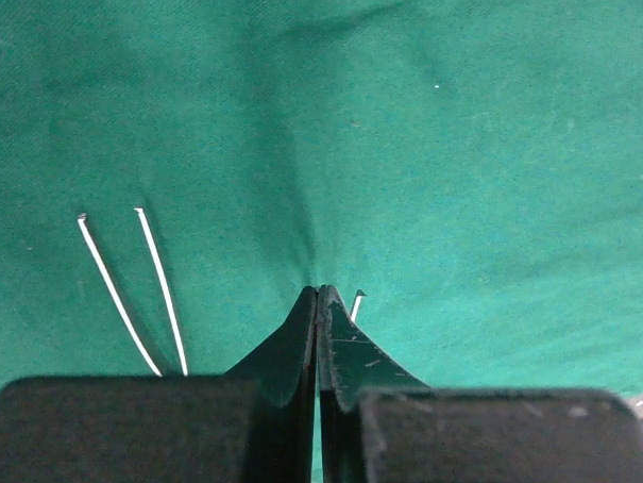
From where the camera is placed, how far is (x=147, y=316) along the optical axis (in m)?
0.166

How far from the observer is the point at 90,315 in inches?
6.31

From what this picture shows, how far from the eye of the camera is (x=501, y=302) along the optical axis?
20.7 cm

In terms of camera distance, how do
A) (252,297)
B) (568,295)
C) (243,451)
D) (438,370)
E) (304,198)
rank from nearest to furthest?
(243,451) < (304,198) < (252,297) < (568,295) < (438,370)

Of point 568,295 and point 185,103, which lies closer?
point 185,103

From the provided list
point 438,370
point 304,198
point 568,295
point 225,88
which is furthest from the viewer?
point 438,370

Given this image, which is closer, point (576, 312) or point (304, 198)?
point (304, 198)

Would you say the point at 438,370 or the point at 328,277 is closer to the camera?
the point at 328,277

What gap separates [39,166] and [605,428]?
0.439ft

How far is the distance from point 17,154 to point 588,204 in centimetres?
19.3

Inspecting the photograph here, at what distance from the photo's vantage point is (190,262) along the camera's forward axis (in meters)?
0.154

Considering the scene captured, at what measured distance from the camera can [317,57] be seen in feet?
0.387

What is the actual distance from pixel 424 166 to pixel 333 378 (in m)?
0.092

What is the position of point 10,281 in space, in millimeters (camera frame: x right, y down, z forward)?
(-98, 13, 143)

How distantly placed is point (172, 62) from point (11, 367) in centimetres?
13.3

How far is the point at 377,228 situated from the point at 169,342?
3.60 inches

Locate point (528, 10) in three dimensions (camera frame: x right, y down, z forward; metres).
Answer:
(0.056, -0.062, 0.122)

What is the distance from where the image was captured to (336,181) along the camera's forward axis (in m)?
0.145

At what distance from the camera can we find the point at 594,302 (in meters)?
0.226

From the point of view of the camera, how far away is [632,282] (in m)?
0.221

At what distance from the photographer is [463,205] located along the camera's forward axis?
0.537ft

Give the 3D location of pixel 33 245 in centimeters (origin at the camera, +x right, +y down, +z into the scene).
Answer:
(-8.6, 0.1, 13.6)

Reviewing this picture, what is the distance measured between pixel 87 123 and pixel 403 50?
0.084 metres
